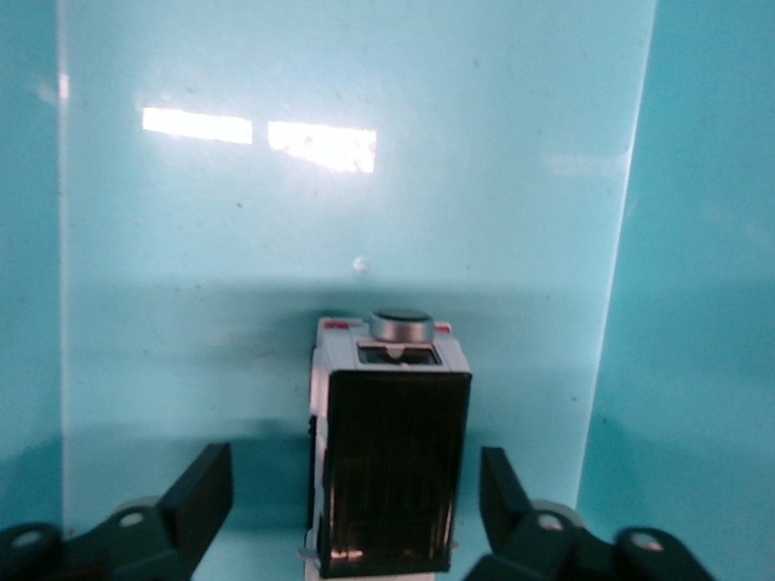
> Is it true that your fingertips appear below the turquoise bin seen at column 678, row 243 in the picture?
yes
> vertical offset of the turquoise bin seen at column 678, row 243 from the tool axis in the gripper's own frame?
76 millimetres up
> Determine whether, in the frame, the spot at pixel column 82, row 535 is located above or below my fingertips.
below
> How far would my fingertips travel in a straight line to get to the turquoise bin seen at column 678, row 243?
~141 millimetres
